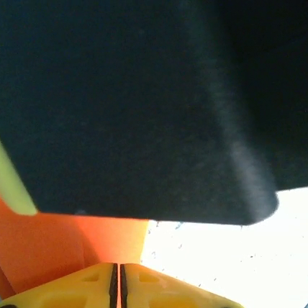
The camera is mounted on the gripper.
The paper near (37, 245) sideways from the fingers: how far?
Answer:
Left 25 mm
